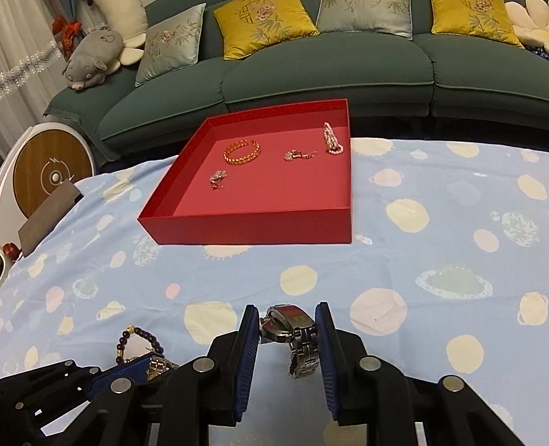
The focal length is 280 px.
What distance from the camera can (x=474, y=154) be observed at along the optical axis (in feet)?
0.98

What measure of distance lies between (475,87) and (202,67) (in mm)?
1031

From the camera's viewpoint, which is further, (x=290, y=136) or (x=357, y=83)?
(x=357, y=83)

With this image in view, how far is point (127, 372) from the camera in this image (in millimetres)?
117

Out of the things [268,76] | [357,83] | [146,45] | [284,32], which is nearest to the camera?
[357,83]

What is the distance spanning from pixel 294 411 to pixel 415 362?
0.321 ft

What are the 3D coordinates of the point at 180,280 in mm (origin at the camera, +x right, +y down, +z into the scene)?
(-102, 61, 284)

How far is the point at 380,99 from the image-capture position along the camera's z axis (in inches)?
30.02

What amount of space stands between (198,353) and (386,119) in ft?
3.53

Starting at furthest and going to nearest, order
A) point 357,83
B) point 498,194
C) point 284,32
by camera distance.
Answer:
point 284,32
point 357,83
point 498,194

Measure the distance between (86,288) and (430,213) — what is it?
1.440 ft

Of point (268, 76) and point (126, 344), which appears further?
point (268, 76)

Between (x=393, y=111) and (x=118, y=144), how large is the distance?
117.1 cm

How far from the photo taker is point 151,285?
0.29m

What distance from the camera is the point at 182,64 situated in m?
1.12

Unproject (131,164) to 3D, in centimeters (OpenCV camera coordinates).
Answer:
(-82.7, -34.5, 143.9)

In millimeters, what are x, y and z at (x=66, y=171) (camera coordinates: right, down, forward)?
(-945, -246, 991)

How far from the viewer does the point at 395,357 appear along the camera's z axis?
17.7cm

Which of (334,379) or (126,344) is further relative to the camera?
(126,344)

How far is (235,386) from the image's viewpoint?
7.0 centimetres

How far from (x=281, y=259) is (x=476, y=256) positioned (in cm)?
19.1

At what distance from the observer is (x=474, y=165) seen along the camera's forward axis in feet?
0.94

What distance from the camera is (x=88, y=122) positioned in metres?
1.07
